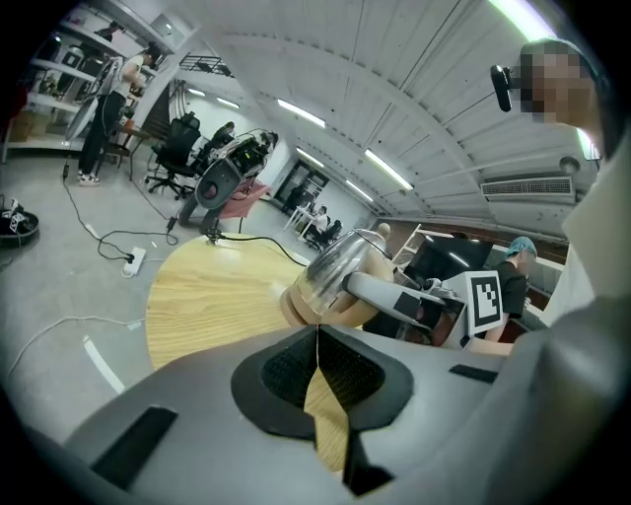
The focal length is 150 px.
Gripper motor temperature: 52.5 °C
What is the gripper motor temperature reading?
52.5 °C

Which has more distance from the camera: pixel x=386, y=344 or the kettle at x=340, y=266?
The kettle at x=340, y=266.

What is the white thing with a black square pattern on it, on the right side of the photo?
It is a printed marker, like the square codes used for camera tracking.

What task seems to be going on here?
A gripper seems to be handling or reaching for a clear container with a tan lid and base at a round wooden table.

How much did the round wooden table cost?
I can't tell its price from the photo.

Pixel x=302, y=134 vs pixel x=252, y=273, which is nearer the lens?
Pixel x=252, y=273.

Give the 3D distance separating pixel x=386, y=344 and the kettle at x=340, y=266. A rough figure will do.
150 mm.

